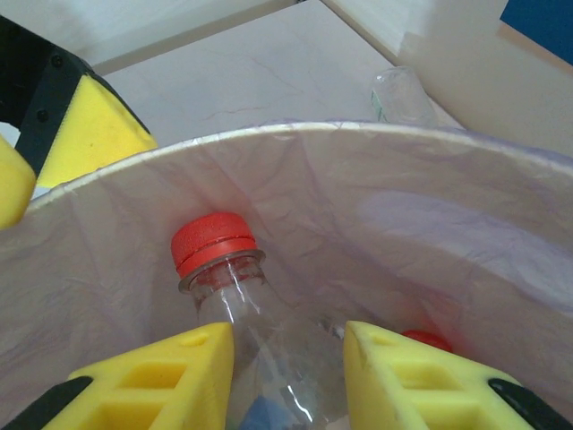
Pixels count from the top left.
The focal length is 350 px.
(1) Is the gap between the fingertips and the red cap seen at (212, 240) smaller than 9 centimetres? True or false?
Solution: True.
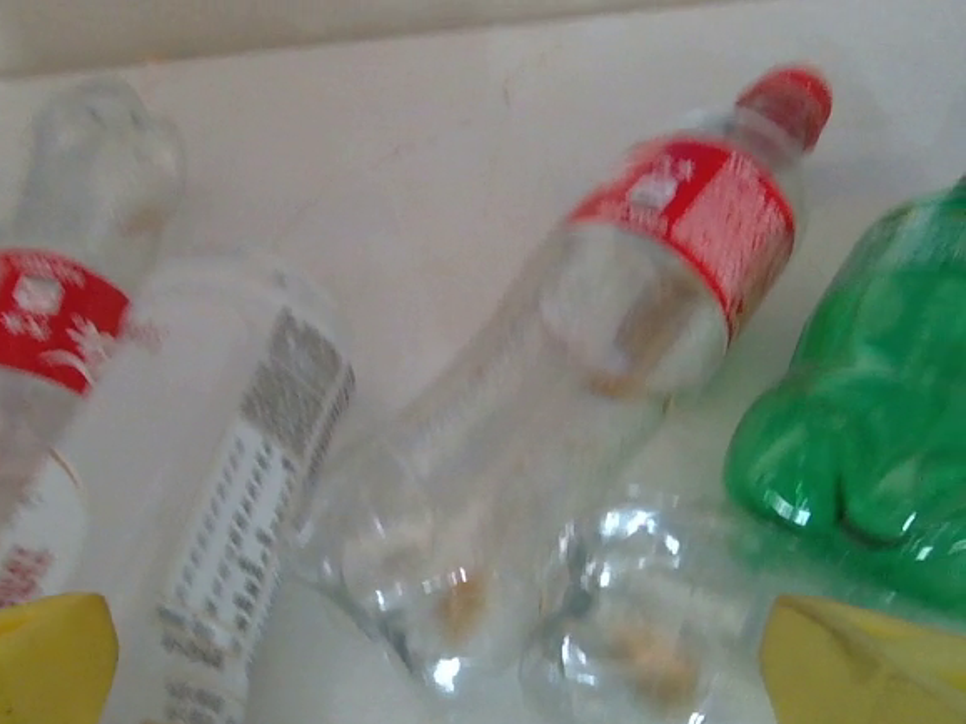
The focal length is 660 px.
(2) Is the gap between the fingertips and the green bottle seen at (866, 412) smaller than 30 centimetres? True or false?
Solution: True.
